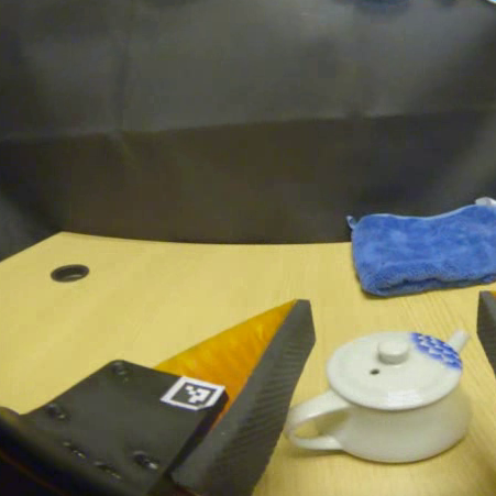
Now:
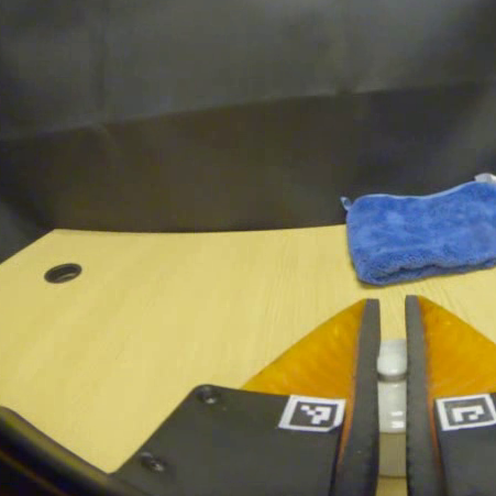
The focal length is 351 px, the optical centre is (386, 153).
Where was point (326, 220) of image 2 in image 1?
[331, 237]
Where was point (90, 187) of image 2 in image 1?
[102, 193]
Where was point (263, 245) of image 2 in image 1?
[270, 258]
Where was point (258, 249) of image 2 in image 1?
[265, 261]
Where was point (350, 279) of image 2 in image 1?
[354, 290]
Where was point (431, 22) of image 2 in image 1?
[439, 51]
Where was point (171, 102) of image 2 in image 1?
[188, 116]
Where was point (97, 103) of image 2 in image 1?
[115, 112]
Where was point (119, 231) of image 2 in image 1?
[127, 238]
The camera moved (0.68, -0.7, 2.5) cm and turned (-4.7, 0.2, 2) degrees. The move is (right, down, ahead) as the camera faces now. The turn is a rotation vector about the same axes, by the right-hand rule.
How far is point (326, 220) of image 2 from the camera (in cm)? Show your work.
Match in image 1: (331, 237)
Lens distortion: too large to triangulate
Depth ≈ 48.8 cm
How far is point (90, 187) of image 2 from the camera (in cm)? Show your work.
Match in image 1: (102, 193)
Lens distortion: too large to triangulate
Depth ≈ 39.0 cm
